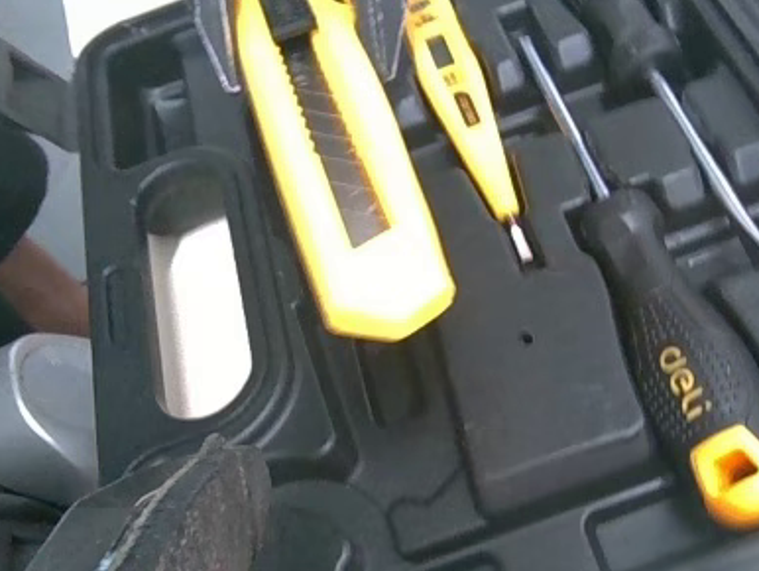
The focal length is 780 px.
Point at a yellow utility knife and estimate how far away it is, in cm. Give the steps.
Position in the image: (360, 223)
Endpoints: (274, 174), (398, 131)
Size in pixels = √((398 - 274)² + (174 - 131)²) = 131 px
Physical size ≈ 2.8 cm
Depth = focal length × physical size / size in pixels = 780 × 2.8 / 131 = 16.7 cm
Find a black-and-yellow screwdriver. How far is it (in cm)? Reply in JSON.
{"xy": [702, 386], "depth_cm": 16.2}
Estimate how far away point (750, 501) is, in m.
0.151
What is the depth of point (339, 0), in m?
0.204
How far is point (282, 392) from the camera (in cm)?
18.5
